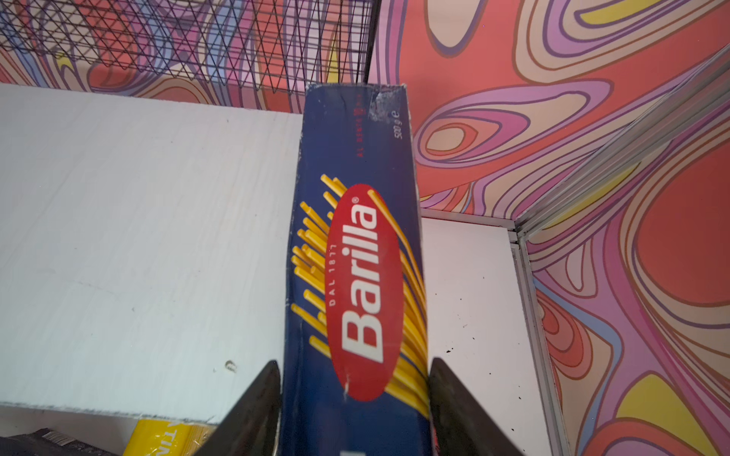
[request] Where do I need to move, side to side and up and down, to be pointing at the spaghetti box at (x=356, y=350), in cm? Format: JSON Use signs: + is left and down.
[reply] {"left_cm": -0.3, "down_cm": -0.9}
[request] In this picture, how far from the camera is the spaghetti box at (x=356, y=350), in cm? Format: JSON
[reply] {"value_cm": 9.1}
